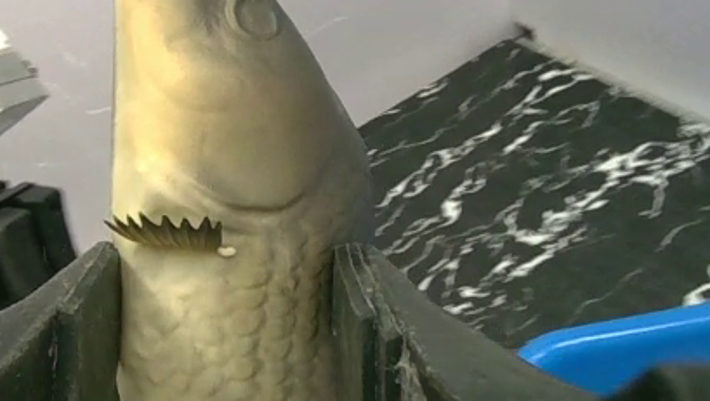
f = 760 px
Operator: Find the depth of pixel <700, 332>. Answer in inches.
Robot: Maybe 17.5 inches.
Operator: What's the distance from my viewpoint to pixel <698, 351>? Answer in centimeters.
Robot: About 45.4 centimeters.
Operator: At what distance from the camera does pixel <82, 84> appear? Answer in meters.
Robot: Close to 0.690 meters.
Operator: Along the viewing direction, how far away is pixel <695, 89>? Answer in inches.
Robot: 29.6 inches.
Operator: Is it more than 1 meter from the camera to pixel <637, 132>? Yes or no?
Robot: no
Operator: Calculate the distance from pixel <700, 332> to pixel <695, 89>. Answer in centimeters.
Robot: ~38.1 centimeters
